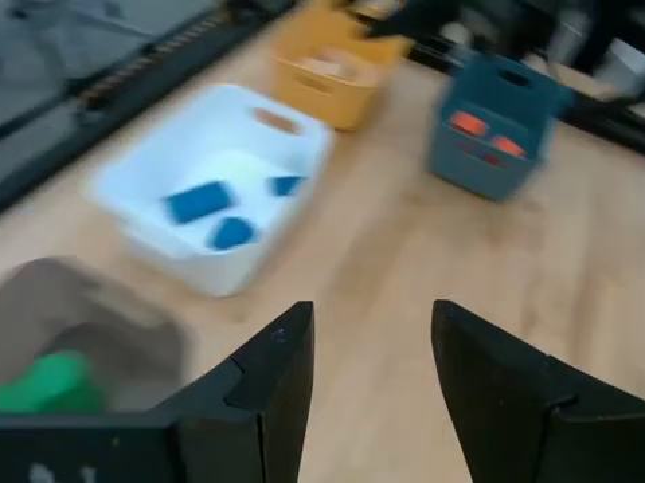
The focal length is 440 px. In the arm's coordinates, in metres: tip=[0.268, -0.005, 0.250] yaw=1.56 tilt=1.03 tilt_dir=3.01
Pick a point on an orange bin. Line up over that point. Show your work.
Orange bin: pixel (323, 89)
Going straight down, the gripper lands: below the picture
Gap right in the picture ≈ 0.009 m
Gap up in the picture ≈ 0.408 m
Picture right, in the arm's axes = (cos(yaw), sin(yaw)) = (cos(1.56), sin(1.56)) = (0.011, 1.000)
Picture up, in the arm's axes = (-sin(yaw), cos(yaw)) = (-1.000, 0.011)
Move = gap right × picture right + gap up × picture up = 0.009 × (0.011, 1.000) + 0.408 × (-1.000, 0.011) = (-0.408, 0.013) m
New position = tip + move = (0.268, -0.005) + (-0.408, 0.013) = (-0.140, 0.008) m
Length of the move = √((-0.408)² + 0.013²) = 0.408 m
Already lined up (within 0.02 m)? 0.408 ≥ 0.02, so no
